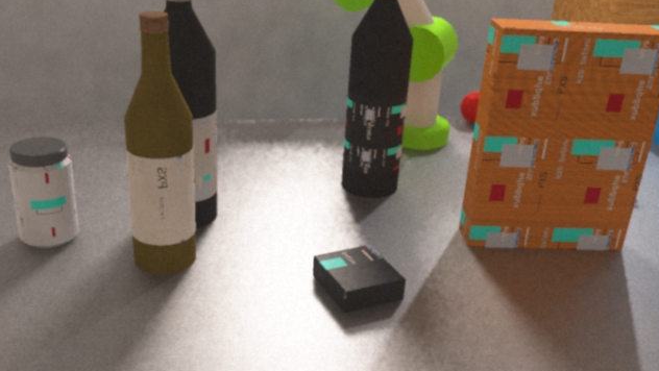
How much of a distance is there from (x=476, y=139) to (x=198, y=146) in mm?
360

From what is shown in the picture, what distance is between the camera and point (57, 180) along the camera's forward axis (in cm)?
87.0

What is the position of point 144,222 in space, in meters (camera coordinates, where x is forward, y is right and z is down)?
(0.836, -0.216, 0.043)

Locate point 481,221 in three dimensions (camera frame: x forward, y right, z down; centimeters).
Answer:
(95.4, 20.0, 4.8)

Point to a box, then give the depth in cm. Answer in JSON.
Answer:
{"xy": [563, 132], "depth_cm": 90.7}

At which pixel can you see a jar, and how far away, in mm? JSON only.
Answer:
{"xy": [43, 191], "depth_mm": 864}

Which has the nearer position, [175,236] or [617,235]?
[175,236]

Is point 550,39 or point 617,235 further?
point 617,235

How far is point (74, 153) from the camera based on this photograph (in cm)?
118.0

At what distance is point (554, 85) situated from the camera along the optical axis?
88.1 centimetres

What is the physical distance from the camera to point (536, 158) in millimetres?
920

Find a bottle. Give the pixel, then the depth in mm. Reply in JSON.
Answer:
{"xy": [376, 97], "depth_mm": 1027}

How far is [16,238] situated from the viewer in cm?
91.9

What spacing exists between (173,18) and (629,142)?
1.923 feet

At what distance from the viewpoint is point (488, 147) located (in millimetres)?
910

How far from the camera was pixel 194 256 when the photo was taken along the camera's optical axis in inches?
35.01

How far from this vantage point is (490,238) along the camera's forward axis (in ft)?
3.166

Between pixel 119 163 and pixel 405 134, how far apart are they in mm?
487

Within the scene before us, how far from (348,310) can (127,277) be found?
0.266 metres
